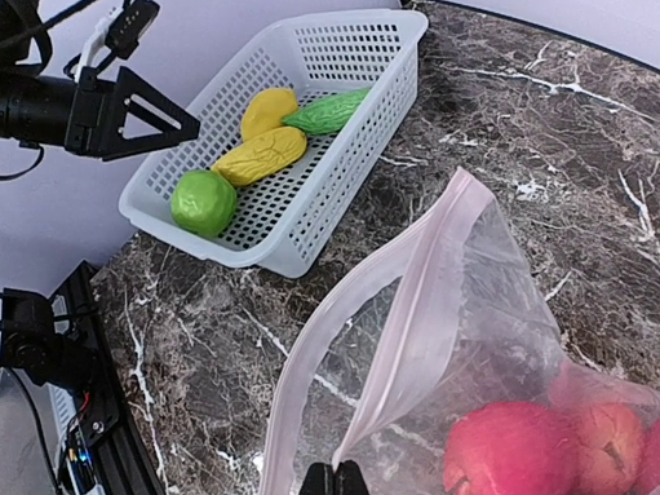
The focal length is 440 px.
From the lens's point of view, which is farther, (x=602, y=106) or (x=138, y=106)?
(x=602, y=106)

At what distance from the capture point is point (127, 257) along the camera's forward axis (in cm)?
58.9

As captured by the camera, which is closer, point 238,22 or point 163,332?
point 163,332

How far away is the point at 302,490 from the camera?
78 mm

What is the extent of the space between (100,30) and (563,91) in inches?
18.54

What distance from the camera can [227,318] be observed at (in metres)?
0.453

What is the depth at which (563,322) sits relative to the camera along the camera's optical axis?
31.3cm

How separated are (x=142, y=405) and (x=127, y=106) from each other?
1.044 feet

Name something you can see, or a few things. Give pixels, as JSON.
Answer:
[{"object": "zip-top bag", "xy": [513, 319]}]

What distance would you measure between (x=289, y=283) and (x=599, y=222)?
0.304 meters

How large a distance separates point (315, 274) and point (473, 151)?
0.207 metres

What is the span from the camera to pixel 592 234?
33.9 centimetres

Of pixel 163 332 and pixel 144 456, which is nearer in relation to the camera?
pixel 144 456

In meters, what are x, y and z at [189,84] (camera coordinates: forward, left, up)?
(0.599, 0.207, 0.239)

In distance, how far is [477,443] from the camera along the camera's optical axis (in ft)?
0.669

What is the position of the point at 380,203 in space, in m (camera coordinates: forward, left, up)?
(0.452, -0.052, 0.045)

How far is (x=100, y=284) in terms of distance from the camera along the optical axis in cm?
58.5

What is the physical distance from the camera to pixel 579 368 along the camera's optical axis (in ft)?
0.940
